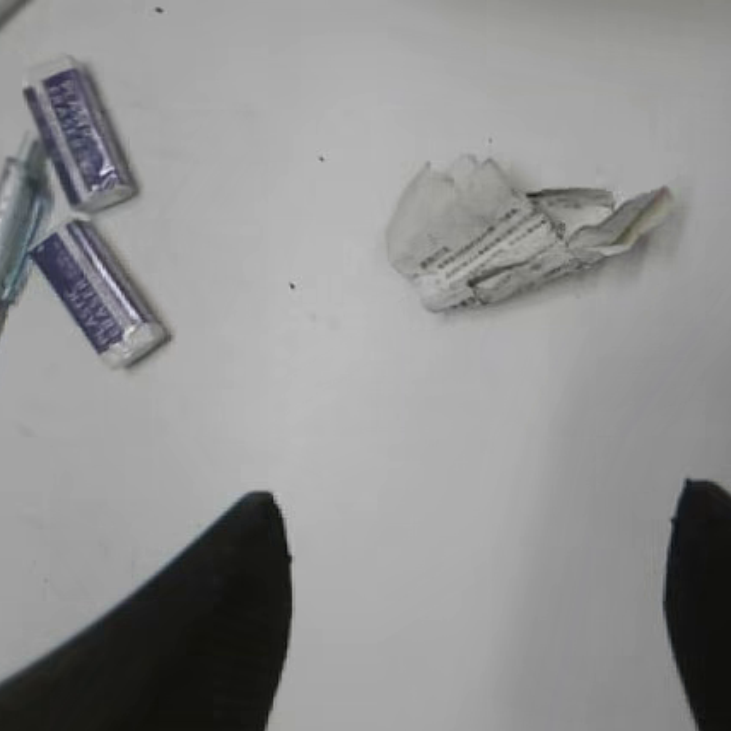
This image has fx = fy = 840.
the paper at pixel (473,239) offset from the fingertips along pointing direction - 16.8 centimetres.
